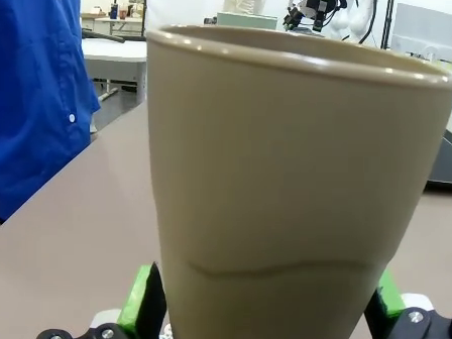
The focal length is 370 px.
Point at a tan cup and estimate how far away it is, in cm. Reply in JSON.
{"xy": [293, 202], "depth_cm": 7.1}
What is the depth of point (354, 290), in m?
0.09
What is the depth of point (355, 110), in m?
0.06
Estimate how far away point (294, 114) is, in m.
0.06
